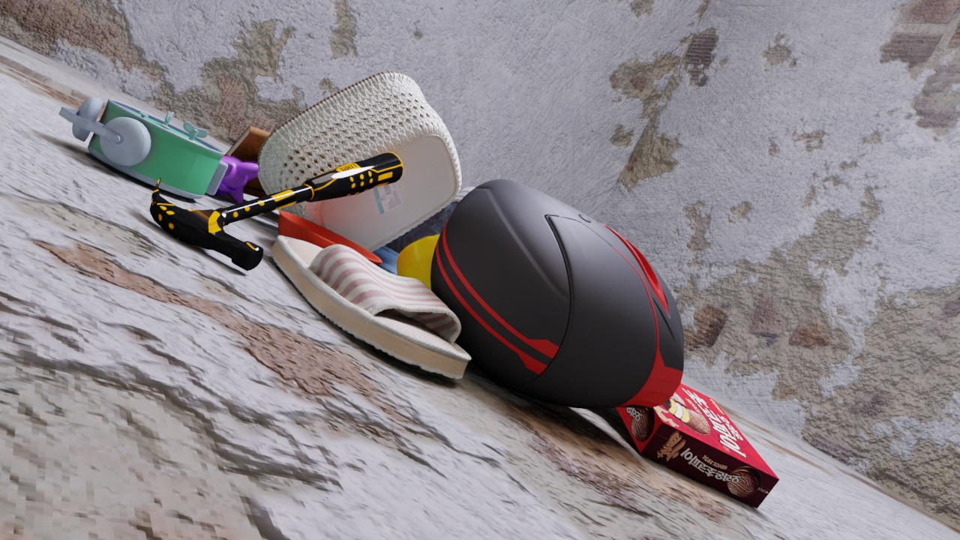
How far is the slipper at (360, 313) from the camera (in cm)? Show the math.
Edge pixels: (272, 254), (468, 353)
True size across the line of sight ≈ 18.6 cm
Apparent size = √((468 − 272)² + (353 − 254)²) = 220 px
Focal length ≈ 690 px
Distance = focal length × true size ÷ apparent size = 690 × 18.6 ÷ 220 = 58.3 cm
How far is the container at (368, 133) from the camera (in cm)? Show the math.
Edge pixels: (284, 210), (436, 112)
True size across the line of sight ≈ 23.3 cm
Apparent size = √((436 − 284)² + (210 − 112)²) = 181 px
Distance = focal length × true size ÷ apparent size = 690 × 23.3 ÷ 181 = 88.8 cm
